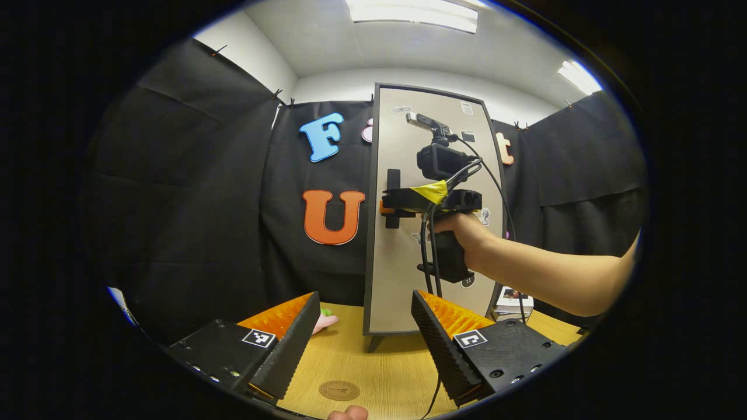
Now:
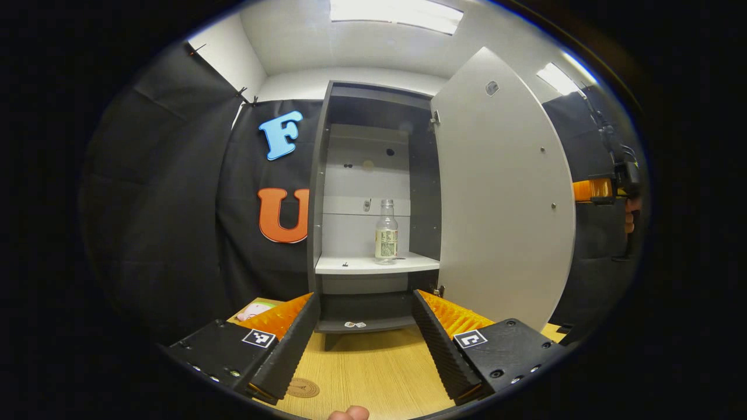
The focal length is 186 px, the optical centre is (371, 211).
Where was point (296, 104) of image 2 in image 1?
[335, 105]
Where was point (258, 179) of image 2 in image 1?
[302, 181]
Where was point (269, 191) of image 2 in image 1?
[314, 193]
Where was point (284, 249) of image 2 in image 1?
[330, 251]
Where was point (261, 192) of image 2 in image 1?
[306, 194]
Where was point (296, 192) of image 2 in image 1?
[342, 194]
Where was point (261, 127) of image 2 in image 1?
[302, 129]
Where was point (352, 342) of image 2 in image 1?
[394, 344]
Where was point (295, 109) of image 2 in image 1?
[334, 111]
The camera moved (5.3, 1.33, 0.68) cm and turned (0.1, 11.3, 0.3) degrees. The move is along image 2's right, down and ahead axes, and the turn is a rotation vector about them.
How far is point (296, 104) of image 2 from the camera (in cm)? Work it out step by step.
In image 1: (335, 105)
Lens distortion: too large to triangulate
Estimated depth ≈ 94.3 cm
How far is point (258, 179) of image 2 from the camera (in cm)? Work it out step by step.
In image 1: (302, 181)
Lens distortion: too large to triangulate
Estimated depth ≈ 84.9 cm
